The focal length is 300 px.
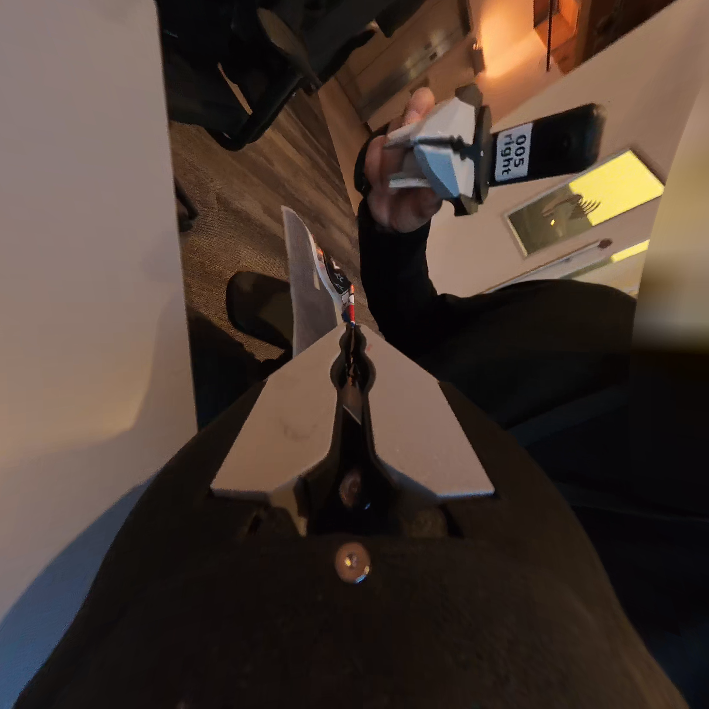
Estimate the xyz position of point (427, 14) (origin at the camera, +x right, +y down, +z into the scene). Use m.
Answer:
(1.115, -5.224, 4.572)

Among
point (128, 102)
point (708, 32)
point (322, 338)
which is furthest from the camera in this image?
point (708, 32)

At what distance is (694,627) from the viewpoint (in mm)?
206

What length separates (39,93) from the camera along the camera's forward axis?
0.163m

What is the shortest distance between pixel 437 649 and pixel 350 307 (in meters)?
0.131

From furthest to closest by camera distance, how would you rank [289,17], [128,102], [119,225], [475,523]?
[289,17] → [128,102] → [119,225] → [475,523]

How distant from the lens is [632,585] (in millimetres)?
230

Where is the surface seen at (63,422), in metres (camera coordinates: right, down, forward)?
(-0.120, 0.028, 0.123)

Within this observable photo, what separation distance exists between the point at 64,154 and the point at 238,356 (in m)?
0.171

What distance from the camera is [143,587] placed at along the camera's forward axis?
0.050 m

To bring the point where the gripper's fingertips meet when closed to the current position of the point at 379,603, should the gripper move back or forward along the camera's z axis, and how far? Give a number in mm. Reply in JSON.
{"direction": "back", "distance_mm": 107}

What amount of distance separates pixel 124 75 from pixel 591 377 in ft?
1.549

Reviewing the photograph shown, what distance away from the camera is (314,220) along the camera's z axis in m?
2.174

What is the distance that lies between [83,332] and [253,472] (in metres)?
0.131

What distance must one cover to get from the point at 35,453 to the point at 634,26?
5819mm

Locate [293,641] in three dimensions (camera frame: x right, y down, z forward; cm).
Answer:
(-0.9, 4.0, 4.1)

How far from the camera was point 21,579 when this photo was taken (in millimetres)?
100

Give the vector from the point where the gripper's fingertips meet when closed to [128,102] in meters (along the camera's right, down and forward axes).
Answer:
(-0.162, -0.166, 0.061)

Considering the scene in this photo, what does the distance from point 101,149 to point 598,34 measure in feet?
18.884

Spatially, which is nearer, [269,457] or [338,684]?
[338,684]

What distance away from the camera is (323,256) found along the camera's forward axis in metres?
0.166

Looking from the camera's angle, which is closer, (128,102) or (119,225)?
(119,225)

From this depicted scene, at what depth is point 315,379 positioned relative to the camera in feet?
0.316

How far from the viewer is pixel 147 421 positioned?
5.84 inches

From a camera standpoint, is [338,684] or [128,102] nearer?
[338,684]

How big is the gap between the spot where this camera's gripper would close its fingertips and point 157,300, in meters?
0.121

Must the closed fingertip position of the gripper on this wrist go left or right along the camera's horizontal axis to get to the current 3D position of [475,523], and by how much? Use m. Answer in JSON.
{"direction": "right", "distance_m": 0.024}
